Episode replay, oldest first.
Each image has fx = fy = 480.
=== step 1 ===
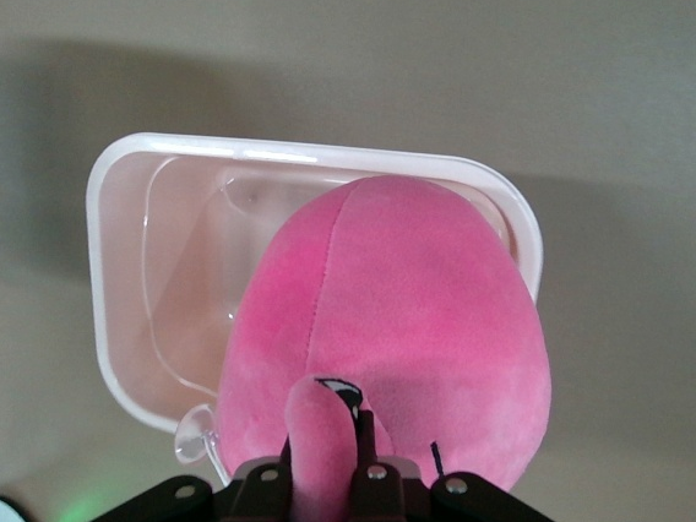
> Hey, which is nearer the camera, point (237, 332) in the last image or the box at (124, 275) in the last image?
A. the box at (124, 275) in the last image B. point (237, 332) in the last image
B
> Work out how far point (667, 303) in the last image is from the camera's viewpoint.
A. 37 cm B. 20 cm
A
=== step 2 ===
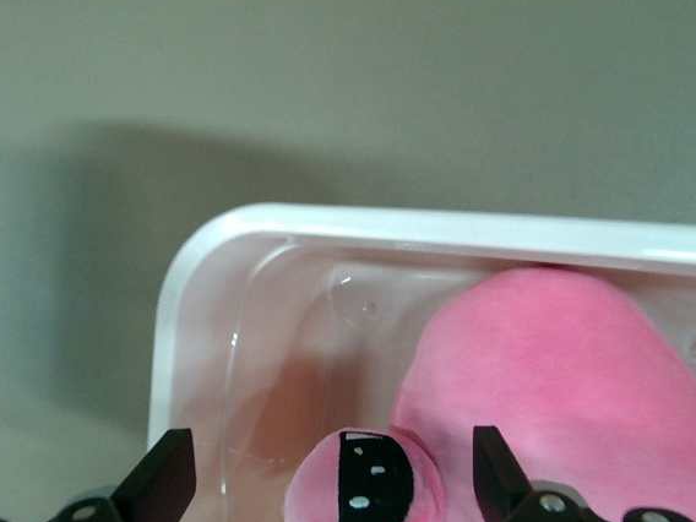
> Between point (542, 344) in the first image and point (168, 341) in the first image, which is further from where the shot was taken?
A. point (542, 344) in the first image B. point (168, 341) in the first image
B
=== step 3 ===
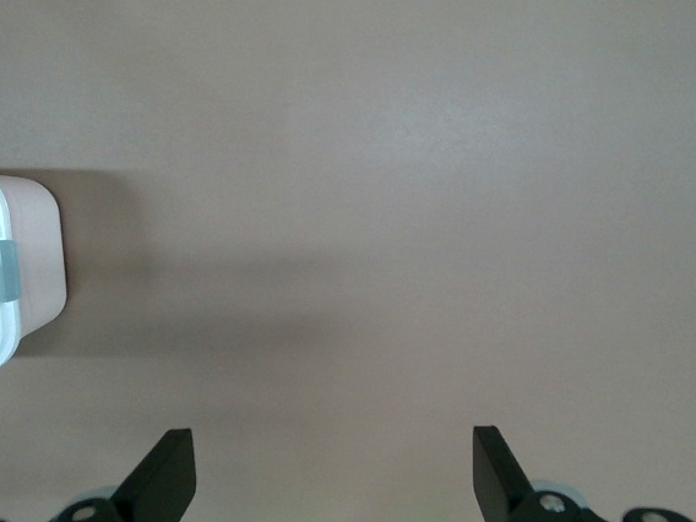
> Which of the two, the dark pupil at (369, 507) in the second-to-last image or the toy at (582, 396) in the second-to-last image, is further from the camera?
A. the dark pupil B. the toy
B
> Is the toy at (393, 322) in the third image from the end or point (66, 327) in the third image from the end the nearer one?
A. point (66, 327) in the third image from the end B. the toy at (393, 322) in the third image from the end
B
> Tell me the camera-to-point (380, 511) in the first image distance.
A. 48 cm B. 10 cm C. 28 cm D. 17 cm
B
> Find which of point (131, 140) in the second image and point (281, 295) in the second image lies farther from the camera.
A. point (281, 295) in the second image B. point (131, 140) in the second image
B
